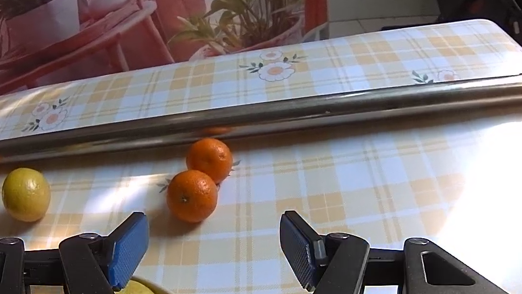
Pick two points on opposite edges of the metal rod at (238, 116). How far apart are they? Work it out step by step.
Actual size: about 2.7 cm
Edges: (237, 105), (241, 137)
Apparent size = sqrt((241 - 237)^2 + (137 - 105)^2) = 32 px
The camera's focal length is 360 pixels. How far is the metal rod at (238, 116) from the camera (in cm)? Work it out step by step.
Depth = focal length * actual size / apparent size = 360 * 2.7 / 32 = 30.4 cm
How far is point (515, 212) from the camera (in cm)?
20.1
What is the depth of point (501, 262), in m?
0.180
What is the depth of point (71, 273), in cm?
7.5
